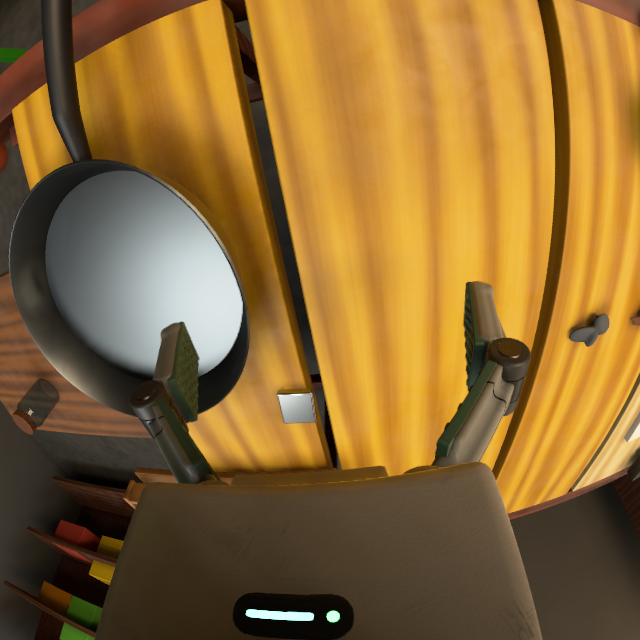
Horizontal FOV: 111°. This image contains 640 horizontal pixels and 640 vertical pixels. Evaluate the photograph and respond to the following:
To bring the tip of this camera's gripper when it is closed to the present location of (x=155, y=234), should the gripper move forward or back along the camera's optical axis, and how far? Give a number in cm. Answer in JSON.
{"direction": "forward", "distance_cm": 7.2}

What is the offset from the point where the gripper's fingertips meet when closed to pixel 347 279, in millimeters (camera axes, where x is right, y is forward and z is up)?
(20, 97, 33)

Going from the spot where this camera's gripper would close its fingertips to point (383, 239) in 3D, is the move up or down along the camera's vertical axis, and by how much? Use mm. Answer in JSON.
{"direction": "up", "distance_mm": 61}

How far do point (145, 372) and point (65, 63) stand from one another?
28.7 cm

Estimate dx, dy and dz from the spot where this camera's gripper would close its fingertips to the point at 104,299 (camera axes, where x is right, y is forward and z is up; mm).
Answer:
(-202, 103, 20)

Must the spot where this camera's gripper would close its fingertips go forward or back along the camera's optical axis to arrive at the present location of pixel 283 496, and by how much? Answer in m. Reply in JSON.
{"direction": "back", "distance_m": 0.102}

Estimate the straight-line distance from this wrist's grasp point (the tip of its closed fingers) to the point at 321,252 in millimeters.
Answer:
100

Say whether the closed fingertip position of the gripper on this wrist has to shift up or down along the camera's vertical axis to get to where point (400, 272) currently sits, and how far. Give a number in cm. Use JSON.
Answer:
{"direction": "up", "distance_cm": 3.8}

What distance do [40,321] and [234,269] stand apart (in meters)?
0.232

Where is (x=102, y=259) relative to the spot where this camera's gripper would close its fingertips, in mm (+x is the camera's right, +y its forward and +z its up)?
(-191, 82, 54)

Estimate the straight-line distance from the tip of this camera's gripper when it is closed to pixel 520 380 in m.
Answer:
0.093

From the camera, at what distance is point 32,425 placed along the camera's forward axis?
0.528m

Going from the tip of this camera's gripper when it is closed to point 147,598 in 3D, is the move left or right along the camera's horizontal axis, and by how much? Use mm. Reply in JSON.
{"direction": "left", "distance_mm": 32}

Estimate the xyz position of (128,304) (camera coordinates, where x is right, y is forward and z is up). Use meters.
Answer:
(-0.173, 0.264, 0.014)

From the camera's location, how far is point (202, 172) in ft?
0.694

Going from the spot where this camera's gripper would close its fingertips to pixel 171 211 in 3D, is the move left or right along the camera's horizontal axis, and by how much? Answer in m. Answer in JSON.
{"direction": "left", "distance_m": 0.113}

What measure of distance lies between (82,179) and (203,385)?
0.214m

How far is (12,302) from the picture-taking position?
499mm

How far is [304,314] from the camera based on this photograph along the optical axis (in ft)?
3.640

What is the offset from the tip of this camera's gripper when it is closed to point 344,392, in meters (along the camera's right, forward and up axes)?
(0.022, 0.160, -0.070)
